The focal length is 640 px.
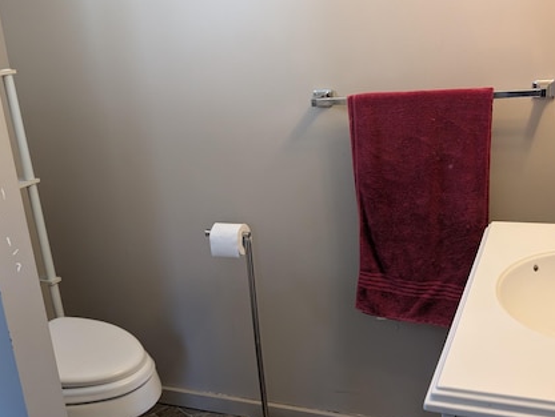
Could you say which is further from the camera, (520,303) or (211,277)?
(211,277)

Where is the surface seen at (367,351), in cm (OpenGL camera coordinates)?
(30, -48, -209)

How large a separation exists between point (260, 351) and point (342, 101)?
0.88 meters

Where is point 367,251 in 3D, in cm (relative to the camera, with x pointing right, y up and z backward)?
(27, -13, -188)

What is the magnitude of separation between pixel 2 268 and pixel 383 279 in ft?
3.72

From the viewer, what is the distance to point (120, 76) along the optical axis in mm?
2180

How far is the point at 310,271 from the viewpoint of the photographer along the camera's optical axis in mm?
2096

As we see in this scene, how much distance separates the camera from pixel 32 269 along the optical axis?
1136 mm

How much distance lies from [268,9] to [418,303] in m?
0.97

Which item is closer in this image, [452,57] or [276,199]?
[452,57]

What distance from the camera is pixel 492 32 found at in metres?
1.65

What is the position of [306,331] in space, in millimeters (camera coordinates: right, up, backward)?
(99, -422, -2172)

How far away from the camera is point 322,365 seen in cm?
219

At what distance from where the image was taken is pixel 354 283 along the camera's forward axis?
204 cm

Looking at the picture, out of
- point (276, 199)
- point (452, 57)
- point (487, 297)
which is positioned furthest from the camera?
point (276, 199)

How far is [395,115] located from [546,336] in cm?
87

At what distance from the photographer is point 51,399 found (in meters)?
1.16

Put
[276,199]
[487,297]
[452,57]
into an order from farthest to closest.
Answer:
[276,199]
[452,57]
[487,297]

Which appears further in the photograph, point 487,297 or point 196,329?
point 196,329

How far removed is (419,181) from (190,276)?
950 mm

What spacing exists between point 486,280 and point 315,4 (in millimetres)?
988

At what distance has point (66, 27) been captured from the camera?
2.21 metres

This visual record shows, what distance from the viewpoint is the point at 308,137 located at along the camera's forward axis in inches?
77.0
